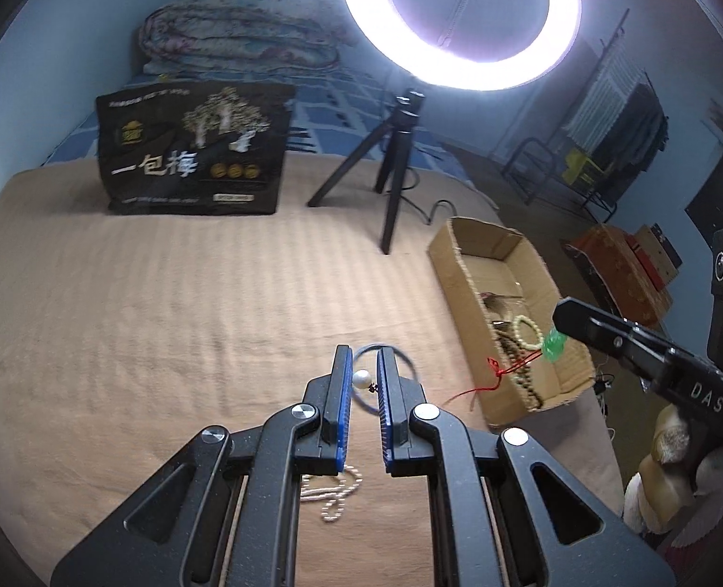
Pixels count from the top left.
[request] Say the depth of the black tripod located at (x=396, y=172).
[a] 32.5 cm
[b] 54.5 cm
[c] 91.5 cm
[reply] [a]
[request] Say the depth of the cardboard box located at (x=456, y=267).
[a] 31.9 cm
[b] 21.6 cm
[c] 47.2 cm
[reply] [a]
[request] Say the depth of the spot at (x=173, y=262).
[a] 57.0 cm
[b] 26.1 cm
[reply] [b]
[request] Say the depth of the black snack bag located at (x=191, y=158).
[a] 14.5 cm
[b] 26.3 cm
[reply] [b]
[request] Say the depth of the pendant located at (x=555, y=347).
[a] 13.0 cm
[b] 8.5 cm
[c] 30.6 cm
[d] 20.0 cm
[reply] [a]
[request] Say the depth of the spot at (x=484, y=127).
[a] 319.5 cm
[b] 167.4 cm
[reply] [b]
[request] Which lies at the greater depth: the beige blanket located at (x=172, y=314) or the spot at (x=537, y=209)?
[a] the beige blanket located at (x=172, y=314)
[b] the spot at (x=537, y=209)
[reply] [b]
[request] I'd like the distance from the camera to the spot at (x=386, y=106).
[a] 42.6 cm
[b] 84.8 cm
[reply] [b]
